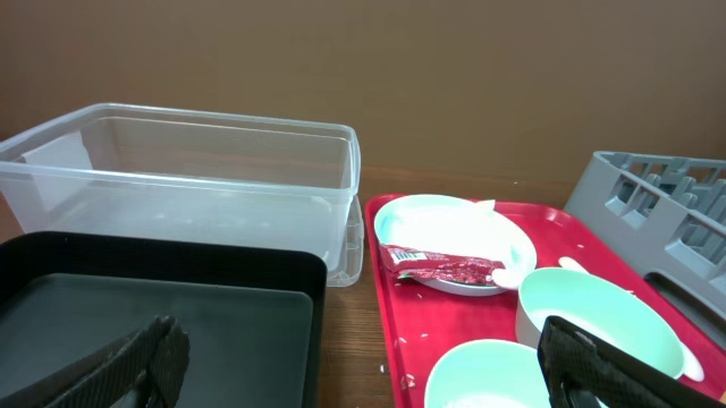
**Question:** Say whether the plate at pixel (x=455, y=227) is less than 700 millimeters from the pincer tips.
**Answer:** yes

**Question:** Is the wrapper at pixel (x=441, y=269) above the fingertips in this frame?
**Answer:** yes

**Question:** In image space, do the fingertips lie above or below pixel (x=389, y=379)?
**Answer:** above

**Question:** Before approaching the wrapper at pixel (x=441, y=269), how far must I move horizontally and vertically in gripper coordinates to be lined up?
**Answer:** 75 millimeters to the right, 138 millimeters down

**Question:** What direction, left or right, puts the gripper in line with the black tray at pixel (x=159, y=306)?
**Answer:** left

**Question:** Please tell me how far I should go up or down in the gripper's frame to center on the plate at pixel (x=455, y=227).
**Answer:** 161 millimeters down

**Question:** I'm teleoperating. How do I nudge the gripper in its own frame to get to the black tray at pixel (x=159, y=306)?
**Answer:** 172 millimeters to the left, 141 millimeters down, 168 millimeters forward

